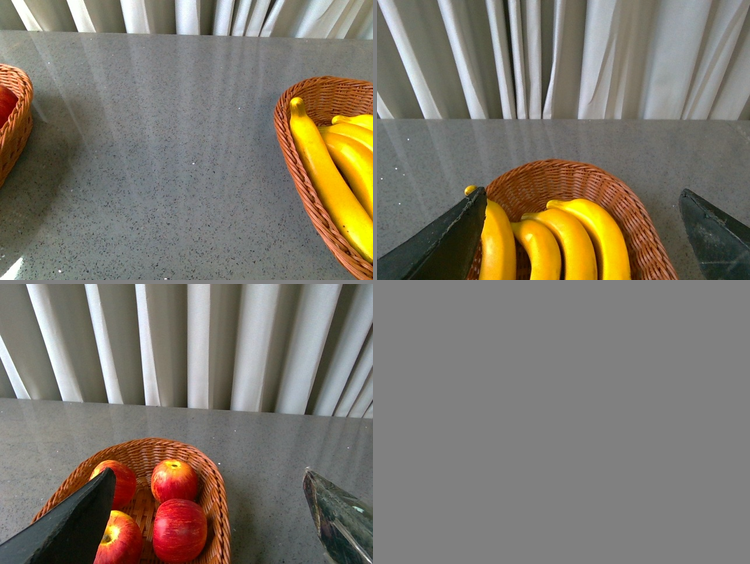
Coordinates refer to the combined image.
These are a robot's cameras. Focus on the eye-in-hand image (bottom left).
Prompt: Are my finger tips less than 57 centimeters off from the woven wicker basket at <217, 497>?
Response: yep

